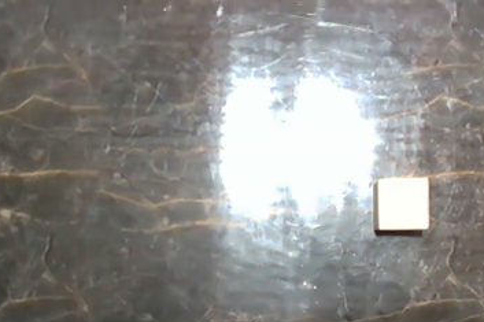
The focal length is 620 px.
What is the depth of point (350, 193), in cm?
39.3
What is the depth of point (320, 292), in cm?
39.4
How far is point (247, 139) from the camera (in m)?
0.394
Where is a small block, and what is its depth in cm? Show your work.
Pixel: (399, 192)
Opposite edges: (374, 204), (428, 204)
Size in pixels = 428 − 374 = 54 px
Actual size ≈ 3.1 cm
Distance = focal length × actual size ÷ size in pixels = 620 × 3.1 ÷ 54 = 35.6 cm
